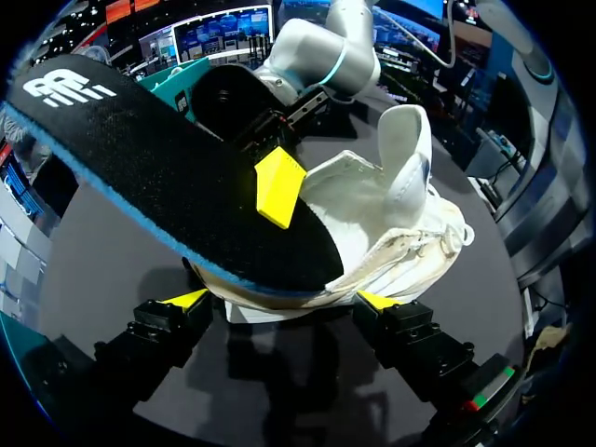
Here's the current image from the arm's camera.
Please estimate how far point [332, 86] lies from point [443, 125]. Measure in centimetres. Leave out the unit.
351.8
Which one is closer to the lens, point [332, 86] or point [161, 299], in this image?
point [161, 299]
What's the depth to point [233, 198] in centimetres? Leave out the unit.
8.3
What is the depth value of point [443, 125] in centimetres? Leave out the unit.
226.0
